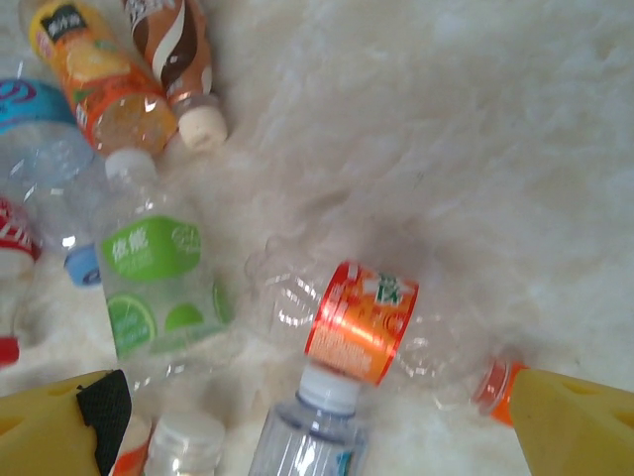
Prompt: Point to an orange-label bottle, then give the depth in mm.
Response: [362, 321], 180 millimetres

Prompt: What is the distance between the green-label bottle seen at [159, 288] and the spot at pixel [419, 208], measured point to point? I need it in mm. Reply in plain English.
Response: About 160 millimetres apart.

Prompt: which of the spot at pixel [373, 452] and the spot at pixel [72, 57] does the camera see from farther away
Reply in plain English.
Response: It's the spot at pixel [72, 57].

